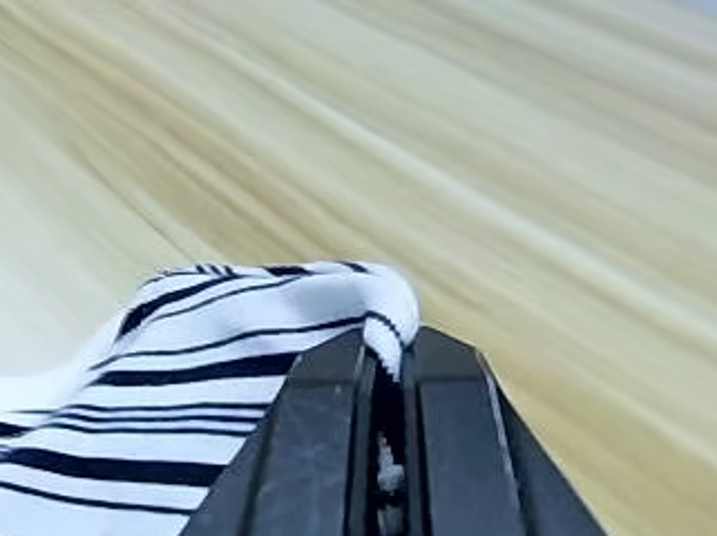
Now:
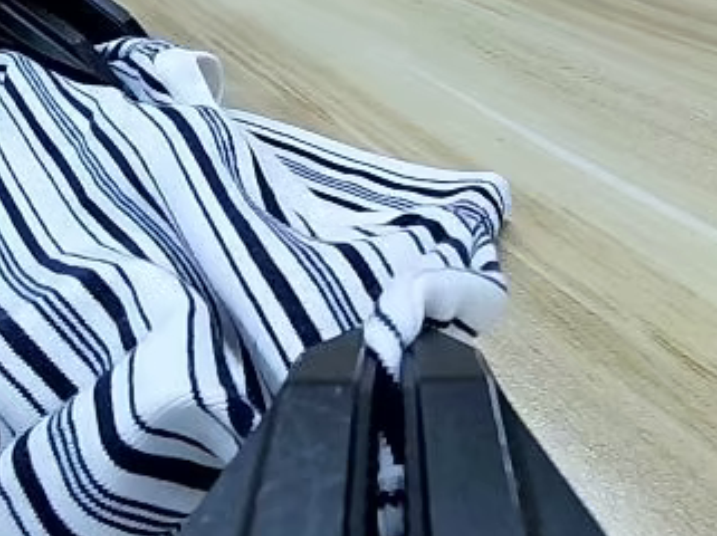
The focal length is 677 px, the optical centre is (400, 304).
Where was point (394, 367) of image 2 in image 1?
on the gripper
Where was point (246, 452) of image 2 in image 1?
on the gripper
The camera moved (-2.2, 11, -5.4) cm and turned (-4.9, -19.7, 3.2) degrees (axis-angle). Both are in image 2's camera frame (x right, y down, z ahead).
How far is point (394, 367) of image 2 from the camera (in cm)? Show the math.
Same point in image 1: it moves with the camera, so can't triangulate
Estimated depth ≈ 8.7 cm
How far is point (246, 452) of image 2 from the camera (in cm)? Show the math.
Same point in image 1: it moves with the camera, so can't triangulate
Estimated depth ≈ 7.0 cm
